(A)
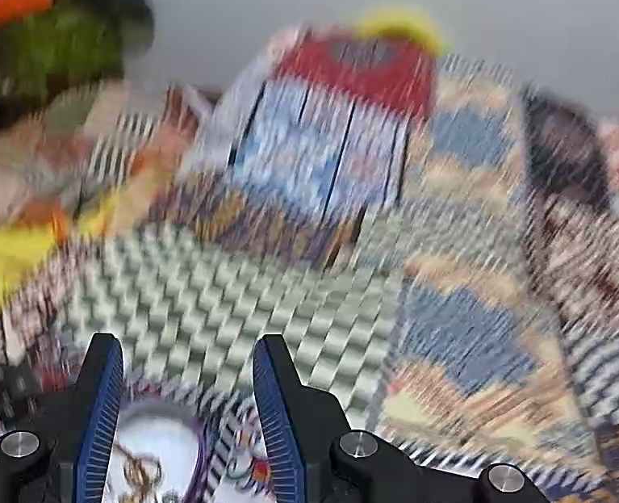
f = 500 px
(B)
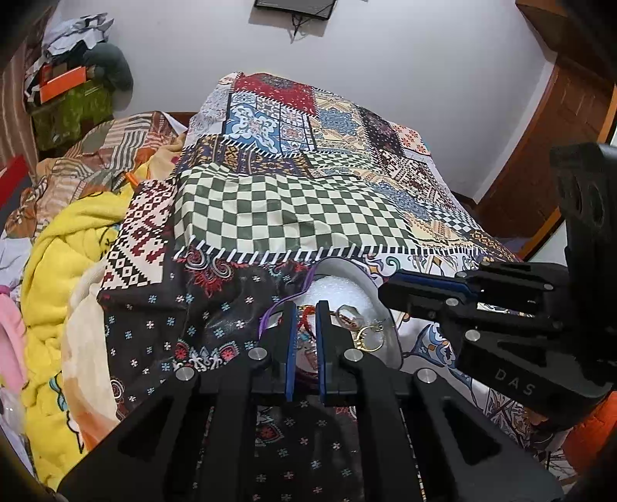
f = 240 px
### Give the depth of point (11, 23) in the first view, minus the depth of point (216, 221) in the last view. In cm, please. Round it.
100

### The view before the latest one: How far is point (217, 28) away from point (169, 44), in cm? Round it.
22

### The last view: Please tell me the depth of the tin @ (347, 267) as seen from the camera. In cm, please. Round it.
18

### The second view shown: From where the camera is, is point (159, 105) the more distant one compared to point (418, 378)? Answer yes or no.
yes

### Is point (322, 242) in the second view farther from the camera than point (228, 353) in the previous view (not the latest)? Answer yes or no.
no

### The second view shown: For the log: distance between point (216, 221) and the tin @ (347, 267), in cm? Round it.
12

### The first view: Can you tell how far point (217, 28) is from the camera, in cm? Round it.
155

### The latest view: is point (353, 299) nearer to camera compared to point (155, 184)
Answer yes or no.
yes

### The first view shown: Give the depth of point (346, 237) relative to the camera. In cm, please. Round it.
53

